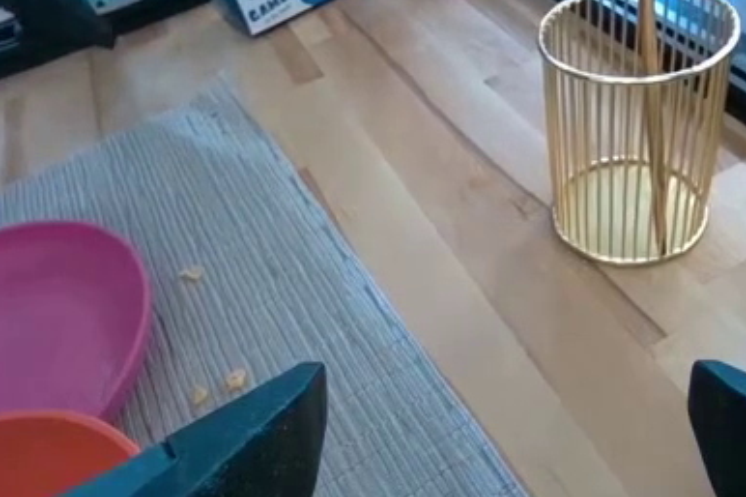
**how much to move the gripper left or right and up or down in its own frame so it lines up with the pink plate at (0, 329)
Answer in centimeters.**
Move 25.9 cm left and 8.1 cm down.

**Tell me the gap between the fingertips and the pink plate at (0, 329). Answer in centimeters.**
That's about 34.5 cm.

